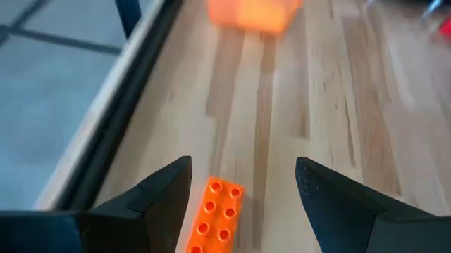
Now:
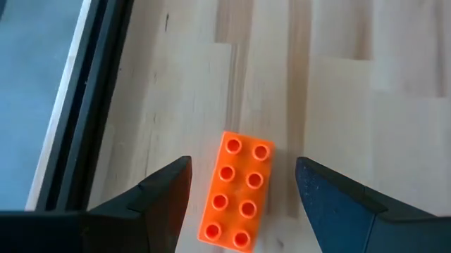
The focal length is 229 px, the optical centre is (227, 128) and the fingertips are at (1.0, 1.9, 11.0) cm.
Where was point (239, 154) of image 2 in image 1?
[219, 194]
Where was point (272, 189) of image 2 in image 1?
[241, 226]
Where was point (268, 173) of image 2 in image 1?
[239, 210]
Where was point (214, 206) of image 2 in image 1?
[198, 231]
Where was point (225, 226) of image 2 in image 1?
[205, 248]
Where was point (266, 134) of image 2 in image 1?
[238, 184]
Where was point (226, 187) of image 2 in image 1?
[209, 218]
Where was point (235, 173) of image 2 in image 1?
[216, 206]
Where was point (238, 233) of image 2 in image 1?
out of view
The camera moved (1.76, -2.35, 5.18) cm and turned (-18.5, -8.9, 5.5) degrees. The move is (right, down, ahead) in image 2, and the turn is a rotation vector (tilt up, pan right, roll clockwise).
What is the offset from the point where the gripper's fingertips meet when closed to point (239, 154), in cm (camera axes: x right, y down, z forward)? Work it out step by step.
Match in image 1: (219, 194)
Lens distortion: small
With the camera's turn undone = (219, 194) rotated by (18.5, 8.9, -5.5) degrees = (257, 117)
Disparity in y = 117 − 154 = -37 px
Pixels from centre = 117 − 128 = -11 px
Depth = (focal length × move down − pixels from centre × move ahead) / disparity = (229 × (-2.35) − (-11) × 5.18) / (-37) = (-538.15 − (-56.98)) / (-37) = -481.17 / (-37) = 13.0 cm
Right of the camera = (x − centre x) × depth / focal length = (239 − 227) × 13.0 / 229 = 0.7 cm
Down from the camera = (y − centre y) × depth / focal length = (154 − 128) × 13.0 / 229 = 1.5 cm
From the fingertips = (right, down, depth) − fingertips = (0.7, 1.5, 13.0) − (1.0, 1.9, 11.0) = (-0.3, -0.4, 2.0) cm
Between the fingers? no
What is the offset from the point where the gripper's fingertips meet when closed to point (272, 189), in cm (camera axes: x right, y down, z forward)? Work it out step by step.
Match in image 1: (241, 226)
Lens distortion: small
With the camera's turn undone = (241, 226) rotated by (18.5, 8.9, -5.5) degrees = (281, 145)
Disparity in y = 145 − 189 = -44 px
Pixels from centre = 145 − 128 = 17 px
Depth = (focal length × move down − pixels from centre × move ahead) / disparity = (229 × (-2.35) − 17 × 5.18) / (-44) = (-538.15 − 88.06) / (-44) = -626.21 / (-44) = 14.2 cm
Right of the camera = (x − centre x) × depth / focal length = (272 − 227) × 14.2 / 229 = 2.8 cm
Down from the camera = (y − centre y) × depth / focal length = (189 − 128) × 14.2 / 229 = 3.8 cm
From the fingertips = (right, down, depth) − fingertips = (2.8, 3.8, 14.2) − (1.0, 1.9, 11.0) = (1.8, 1.9, 3.2) cm
Between the fingers? no
